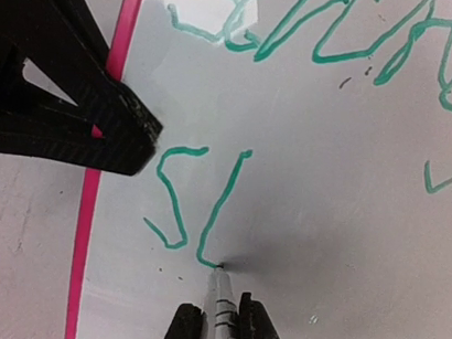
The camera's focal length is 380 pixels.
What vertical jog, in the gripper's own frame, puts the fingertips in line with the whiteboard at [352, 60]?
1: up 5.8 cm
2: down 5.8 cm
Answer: 1
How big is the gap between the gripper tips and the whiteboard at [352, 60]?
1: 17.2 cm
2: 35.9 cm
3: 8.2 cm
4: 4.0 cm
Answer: 3
